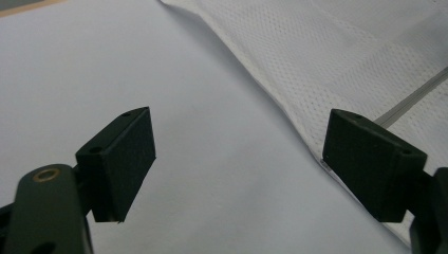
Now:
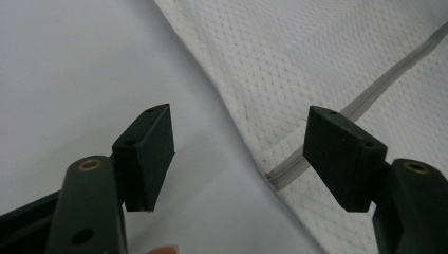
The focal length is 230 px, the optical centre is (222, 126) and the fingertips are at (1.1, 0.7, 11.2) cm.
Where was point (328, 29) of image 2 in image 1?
[356, 68]
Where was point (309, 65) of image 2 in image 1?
[344, 92]
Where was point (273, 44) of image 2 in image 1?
[317, 81]
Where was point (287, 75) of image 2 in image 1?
[329, 100]
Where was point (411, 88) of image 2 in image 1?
[435, 105]
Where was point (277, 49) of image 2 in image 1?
[320, 83]
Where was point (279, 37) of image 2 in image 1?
[320, 76]
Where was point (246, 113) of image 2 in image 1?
[303, 123]
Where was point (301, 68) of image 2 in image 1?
[339, 94]
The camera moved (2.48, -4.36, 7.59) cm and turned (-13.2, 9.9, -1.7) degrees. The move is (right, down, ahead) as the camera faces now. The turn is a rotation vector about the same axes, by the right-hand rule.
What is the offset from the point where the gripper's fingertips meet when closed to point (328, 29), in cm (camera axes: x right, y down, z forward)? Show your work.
Same point in image 1: (356, 68)
Lens distortion: small, but the point shifts too little to triangulate reliably
Depth ≈ 19.9 cm
Right of the camera = (x - centre x) × depth / focal length = (328 - 222) × 19.9 / 230 = 9.2 cm
Down from the camera = (y - centre y) × depth / focal length = (29 - 126) × 19.9 / 230 = -8.4 cm
From the fingertips = (right, down, depth) - fingertips = (9.2, -8.4, 19.9) - (1.1, 0.7, 11.2) = (8.1, -9.1, 8.7) cm
Between the fingers? no
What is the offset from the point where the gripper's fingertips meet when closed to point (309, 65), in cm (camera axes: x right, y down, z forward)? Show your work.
Same point in image 1: (344, 92)
Lens distortion: small
Without the rotation = (344, 92) rotated by (13.2, -9.9, 1.7) degrees = (304, 43)
Parallax in y = 43 - 65 = -22 px
Pixels from centre = 43 - 126 = -83 px
Depth = (focal length × move down - pixels from centre × move ahead) / parallax = (230 × (-4.36) - (-83) × 7.59) / (-22) = (-1002.8 - (-629.97)) / (-22) = -372.83 / (-22) = 16.9 cm
Right of the camera = (x - centre x) × depth / focal length = (309 - 222) × 16.9 / 230 = 6.4 cm
Down from the camera = (y - centre y) × depth / focal length = (65 - 126) × 16.9 / 230 = -4.5 cm
From the fingertips = (right, down, depth) - fingertips = (6.4, -4.5, 16.9) - (1.1, 0.7, 11.2) = (5.3, -5.2, 5.7) cm
Between the fingers? no
